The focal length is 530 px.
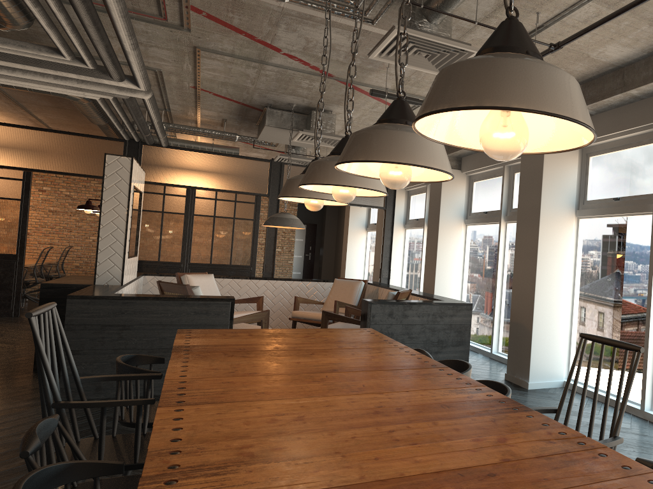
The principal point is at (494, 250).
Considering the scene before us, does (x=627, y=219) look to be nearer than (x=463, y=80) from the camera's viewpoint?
No

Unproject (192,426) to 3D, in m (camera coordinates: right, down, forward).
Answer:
(-0.84, 0.49, 1.49)

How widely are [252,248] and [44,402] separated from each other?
8.14 meters

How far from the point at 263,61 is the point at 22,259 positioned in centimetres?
598

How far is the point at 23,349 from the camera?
5.81 meters

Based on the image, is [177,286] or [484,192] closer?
[177,286]

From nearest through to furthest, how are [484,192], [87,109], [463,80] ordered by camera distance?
[463,80] < [87,109] < [484,192]

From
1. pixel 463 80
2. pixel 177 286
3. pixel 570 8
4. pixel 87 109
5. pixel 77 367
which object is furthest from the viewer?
pixel 87 109

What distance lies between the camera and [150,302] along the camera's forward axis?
4394 mm

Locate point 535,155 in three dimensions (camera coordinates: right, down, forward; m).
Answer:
(0.44, -1.01, 5.69)

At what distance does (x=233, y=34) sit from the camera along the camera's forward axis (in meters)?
4.53

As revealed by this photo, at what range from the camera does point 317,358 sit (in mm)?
2528

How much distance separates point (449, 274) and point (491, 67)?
23.8 feet

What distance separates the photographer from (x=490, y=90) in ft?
2.91

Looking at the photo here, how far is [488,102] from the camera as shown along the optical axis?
0.88 meters

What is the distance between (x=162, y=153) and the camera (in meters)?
7.98

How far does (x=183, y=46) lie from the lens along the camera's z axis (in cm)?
489

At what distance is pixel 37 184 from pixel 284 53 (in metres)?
9.64

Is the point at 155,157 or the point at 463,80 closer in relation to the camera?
the point at 463,80

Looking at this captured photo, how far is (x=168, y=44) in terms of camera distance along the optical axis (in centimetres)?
488

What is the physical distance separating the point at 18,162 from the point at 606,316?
26.3 ft

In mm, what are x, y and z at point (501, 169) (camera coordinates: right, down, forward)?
(92, -1125, 7435)

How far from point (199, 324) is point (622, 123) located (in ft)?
13.8
